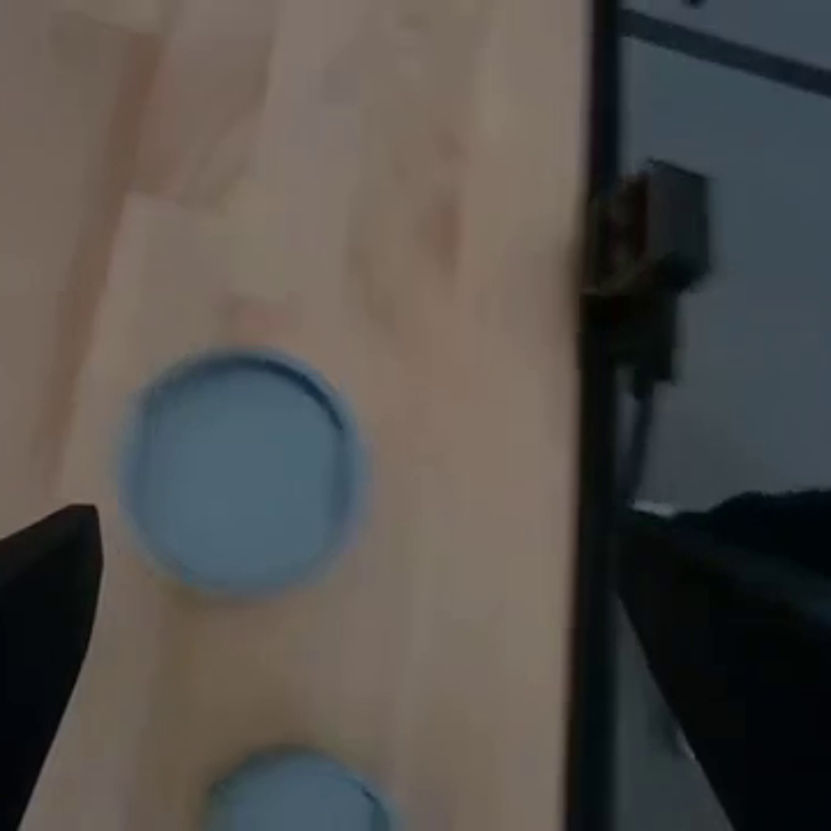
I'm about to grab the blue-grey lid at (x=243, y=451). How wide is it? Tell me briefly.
6.2 centimeters, roughly.
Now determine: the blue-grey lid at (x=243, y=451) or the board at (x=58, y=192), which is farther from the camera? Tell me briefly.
My answer is the board.
